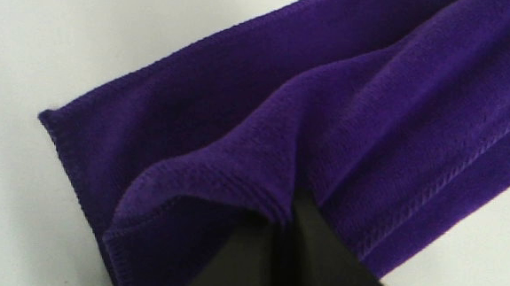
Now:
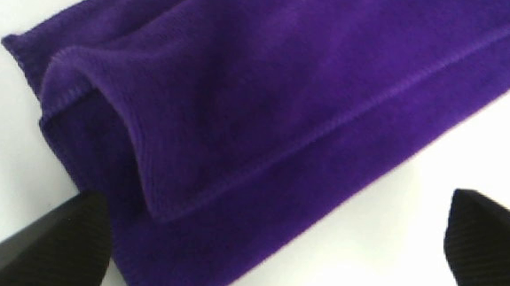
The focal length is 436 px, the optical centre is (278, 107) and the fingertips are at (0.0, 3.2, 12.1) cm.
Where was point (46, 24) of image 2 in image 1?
[80, 100]
